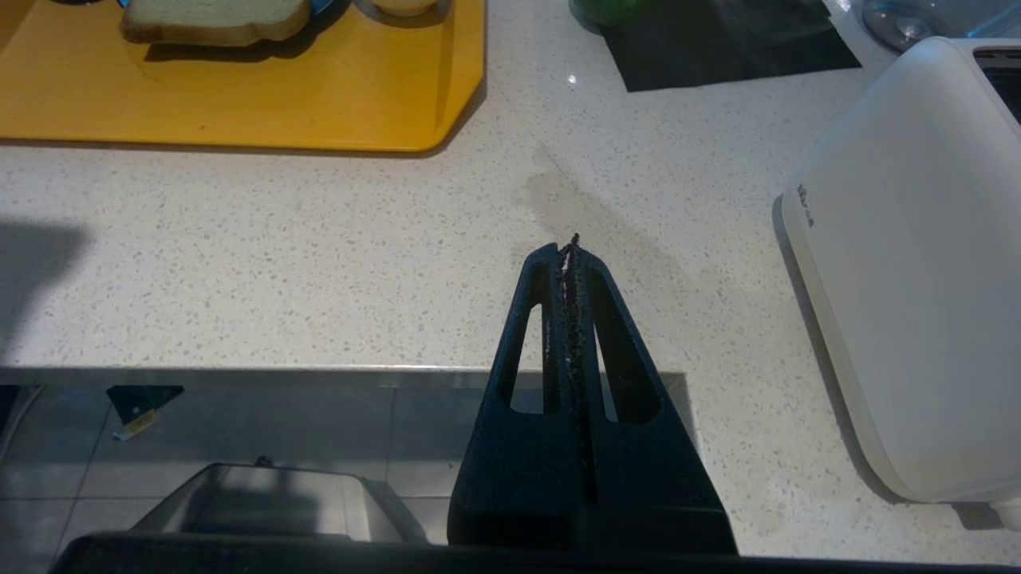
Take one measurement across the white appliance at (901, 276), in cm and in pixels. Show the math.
Real span: about 24.4 cm
Edges: (901, 56), (901, 495)
Apparent span = 495 - 56 = 439 px
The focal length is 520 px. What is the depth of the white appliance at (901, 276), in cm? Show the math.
Distance from the camera = focal length * real span / apparent span = 520 * 24.4 / 439 = 28.9 cm
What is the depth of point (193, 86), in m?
0.422
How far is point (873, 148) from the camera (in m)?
0.296
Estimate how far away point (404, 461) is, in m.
1.121
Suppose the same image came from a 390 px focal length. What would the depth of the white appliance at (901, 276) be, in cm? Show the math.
Distance from the camera = focal length * real span / apparent span = 390 * 24.4 / 439 = 21.7 cm
